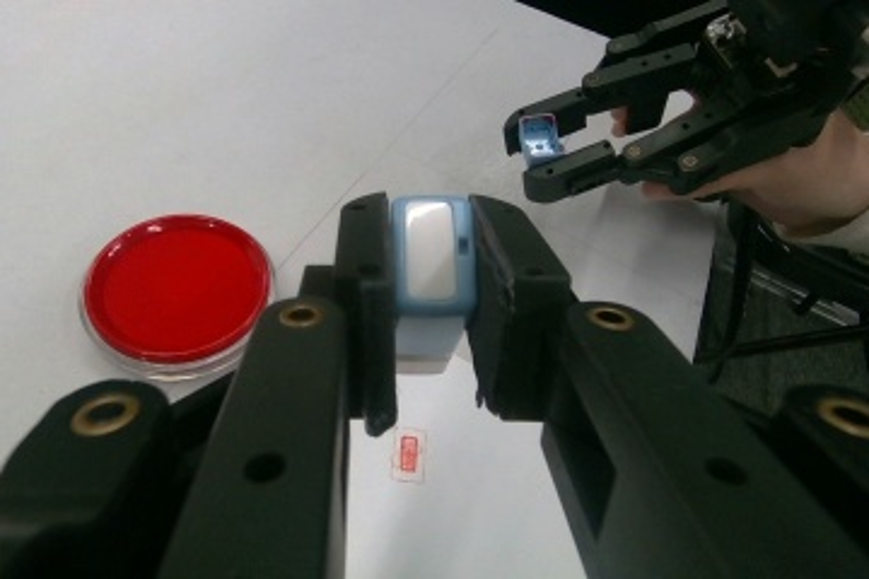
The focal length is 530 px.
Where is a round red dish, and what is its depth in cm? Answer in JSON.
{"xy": [175, 295], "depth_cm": 22.2}
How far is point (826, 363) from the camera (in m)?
1.170
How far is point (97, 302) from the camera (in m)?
0.212
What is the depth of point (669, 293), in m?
0.287
